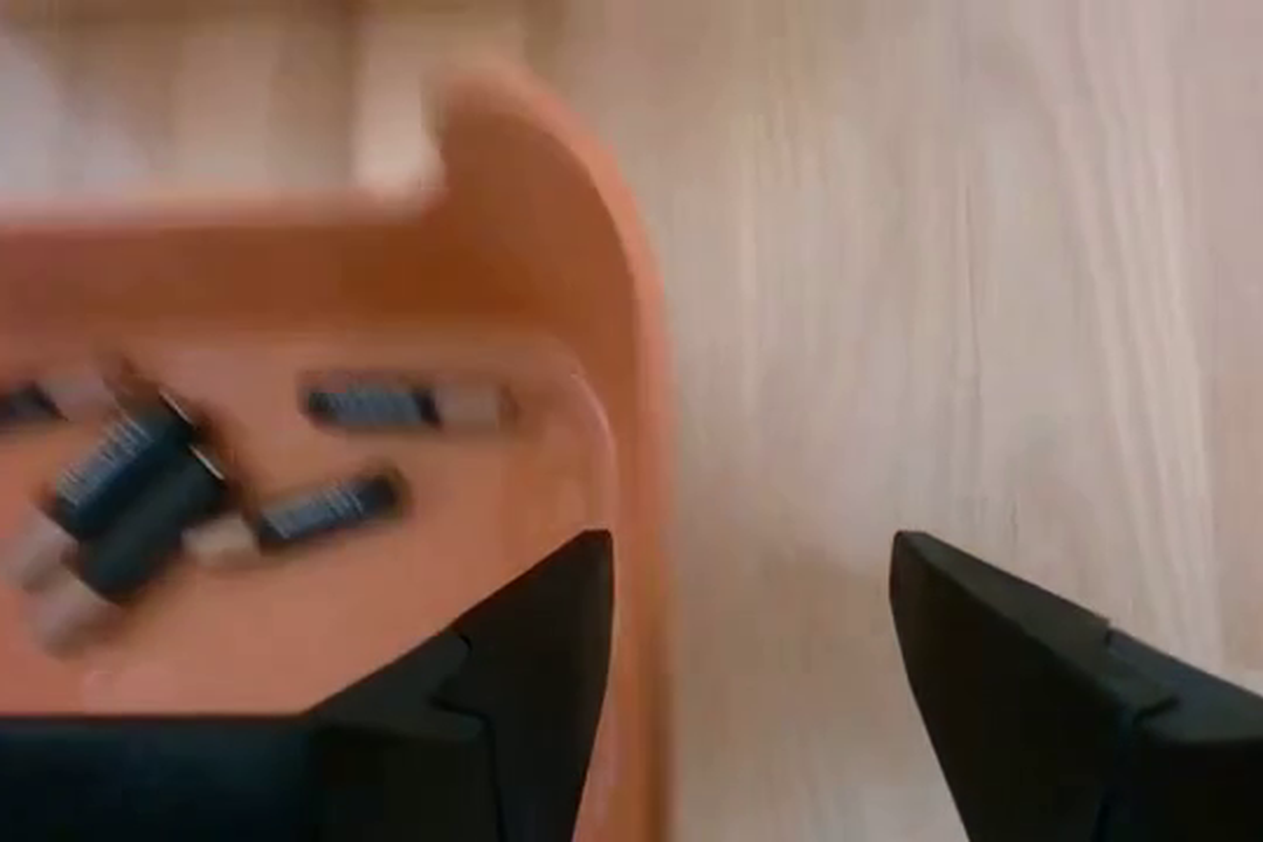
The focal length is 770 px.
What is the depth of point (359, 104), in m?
0.167
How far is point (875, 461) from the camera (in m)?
0.150
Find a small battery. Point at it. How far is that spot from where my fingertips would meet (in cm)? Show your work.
Where the fingertips would meet: pixel (763, 558), depth ≈ 10.9 cm
Small battery: pixel (333, 511), depth ≈ 14.8 cm
Ahead = object depth − fingertip depth = 14.8 − 10.9 = 3.9 cm
Right of the fingertips ≈ -8.0 cm
Down from the fingertips ≈ -0.2 cm
Straight-line distance = √(ahead² + right² + down²) = √(3.9² + (-8.0)² + (-0.2)²) = 8.9 cm
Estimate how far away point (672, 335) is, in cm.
15.6
